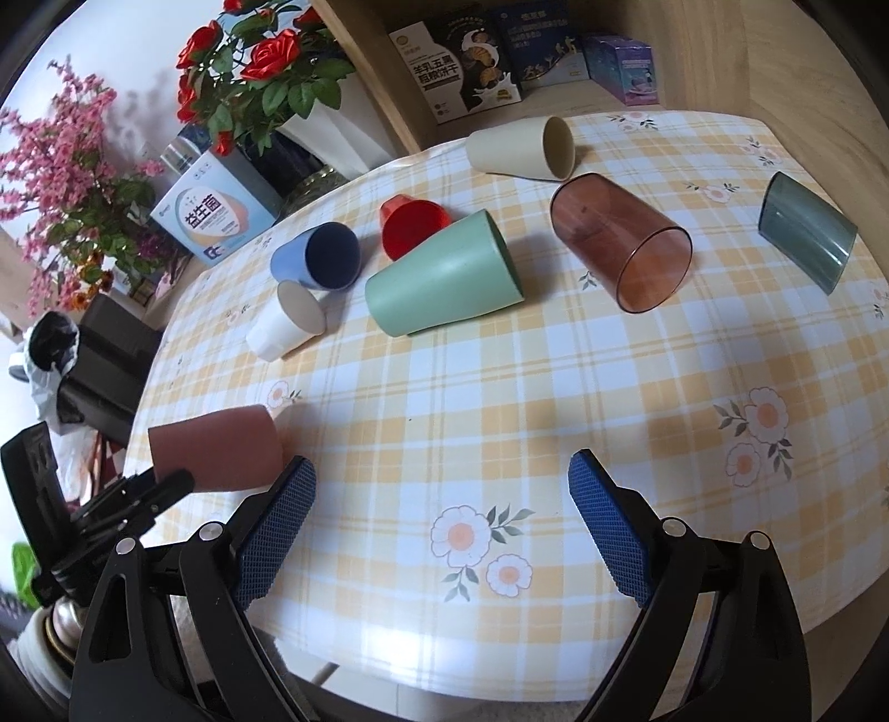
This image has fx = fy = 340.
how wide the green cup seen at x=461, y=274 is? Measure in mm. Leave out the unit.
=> 59
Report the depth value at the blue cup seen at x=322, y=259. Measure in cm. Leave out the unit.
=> 32.0
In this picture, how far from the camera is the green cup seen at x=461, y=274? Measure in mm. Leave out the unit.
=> 211
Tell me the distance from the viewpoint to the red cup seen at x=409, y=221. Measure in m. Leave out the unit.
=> 0.282
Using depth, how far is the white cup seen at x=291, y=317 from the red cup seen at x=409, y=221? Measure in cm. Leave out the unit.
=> 13.3
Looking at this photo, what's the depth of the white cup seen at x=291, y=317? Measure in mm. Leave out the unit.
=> 282
